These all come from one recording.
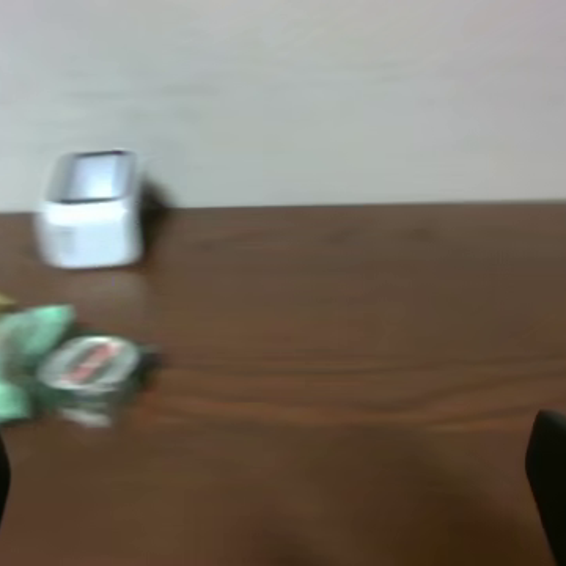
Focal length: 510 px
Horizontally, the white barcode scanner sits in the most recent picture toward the left.
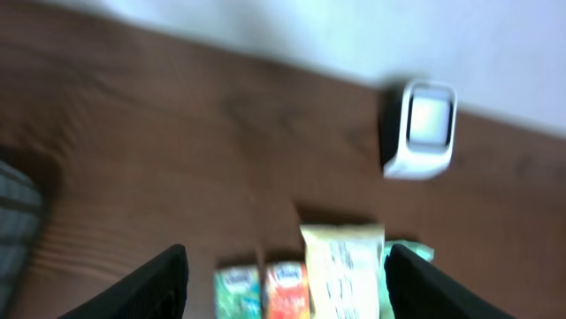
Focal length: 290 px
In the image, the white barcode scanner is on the right.
